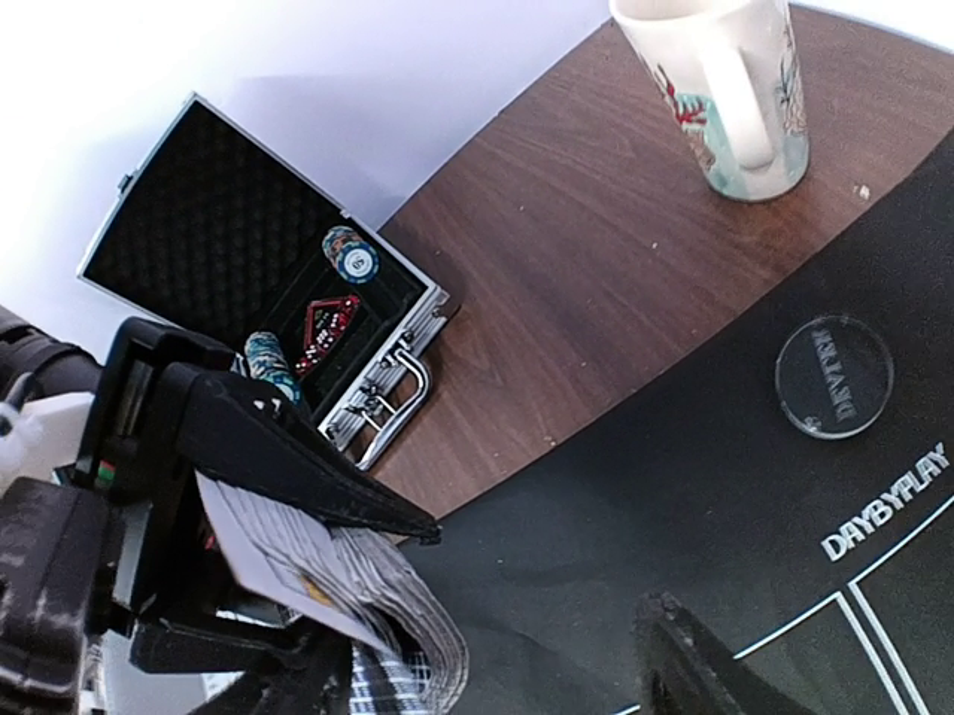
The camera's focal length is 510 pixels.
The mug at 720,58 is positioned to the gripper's right.
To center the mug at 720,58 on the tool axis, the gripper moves 0.10 m to the right and 0.13 m up.
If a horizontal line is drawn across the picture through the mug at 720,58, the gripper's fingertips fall below it.
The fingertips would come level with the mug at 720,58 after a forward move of 0.15 m.
